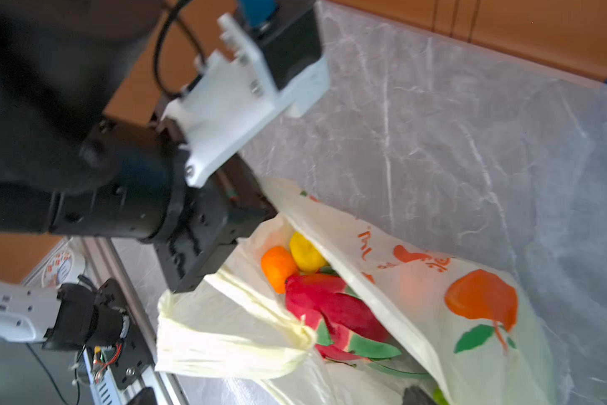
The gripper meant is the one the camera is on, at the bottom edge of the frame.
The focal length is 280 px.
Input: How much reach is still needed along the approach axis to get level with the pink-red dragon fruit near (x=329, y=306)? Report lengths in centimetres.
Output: 17.9 cm
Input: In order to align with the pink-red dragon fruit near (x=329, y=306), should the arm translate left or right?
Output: Right
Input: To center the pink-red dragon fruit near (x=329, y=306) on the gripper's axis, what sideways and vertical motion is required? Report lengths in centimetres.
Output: 5.3 cm to the right / 10.9 cm down
